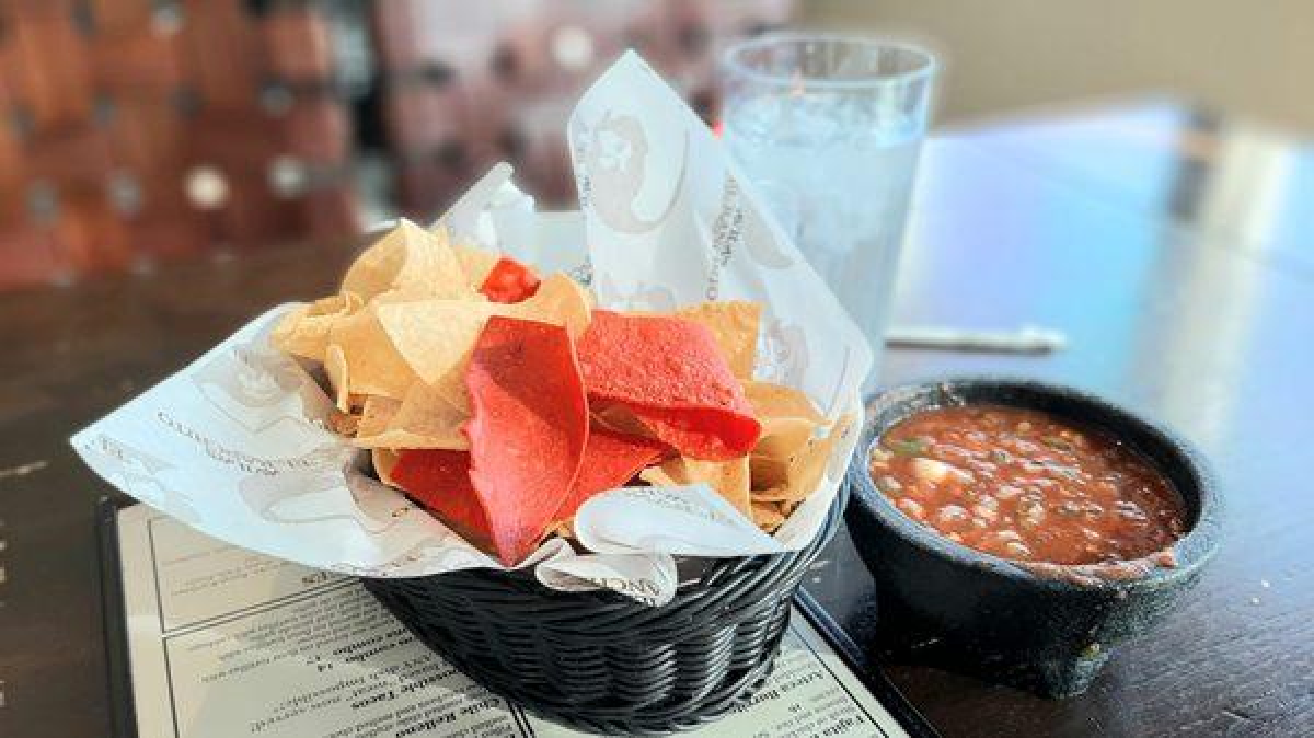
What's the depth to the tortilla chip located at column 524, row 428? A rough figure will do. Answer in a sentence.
The distance between the camera and the tortilla chip located at column 524, row 428 comes out to 499 mm.

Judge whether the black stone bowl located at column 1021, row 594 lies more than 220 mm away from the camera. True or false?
True.

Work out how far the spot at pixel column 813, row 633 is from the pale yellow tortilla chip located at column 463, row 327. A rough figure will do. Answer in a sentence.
The spot at pixel column 813, row 633 and the pale yellow tortilla chip located at column 463, row 327 sit about 173 mm from each other.

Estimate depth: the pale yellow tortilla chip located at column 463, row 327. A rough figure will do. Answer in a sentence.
In camera coordinates, the pale yellow tortilla chip located at column 463, row 327 has a depth of 523 mm.

